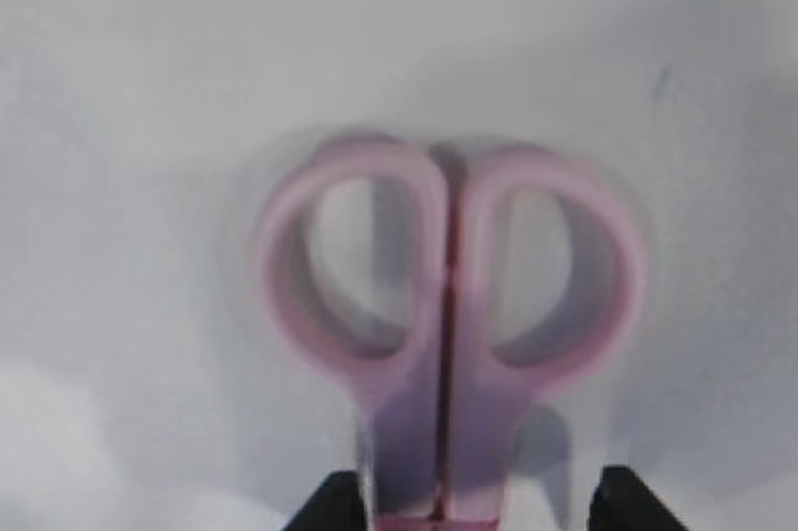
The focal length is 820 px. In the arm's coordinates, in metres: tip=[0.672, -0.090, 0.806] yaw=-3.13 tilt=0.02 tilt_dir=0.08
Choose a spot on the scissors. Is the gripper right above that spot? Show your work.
Scissors: at (444, 338)
Where the gripper would land: (473, 487)
Gap right in the picture ≈ -0.004 m
Gap up in the picture ≈ 0.022 m
Picture right, in the arm's axes = (cos(yaw), sin(yaw)) = (cos(-3.13), sin(-3.13)) = (-1.000, -0.012)
Picture up, in the arm's axes = (-sin(yaw), cos(yaw)) = (0.012, -1.000)
Move = gap right × picture right + gap up × picture up = -0.004 × (-1.000, -0.012) + 0.022 × (0.012, -1.000) = (0.004, -0.022) m
Goal = tip + move = (0.672, -0.090) + (0.004, -0.022) = (0.676, -0.112) m
Length of the move = √(0.004² + (-0.022)²) = 0.022 m
Lined up (within 0.02 m)? 0.022 ≥ 0.02, so no
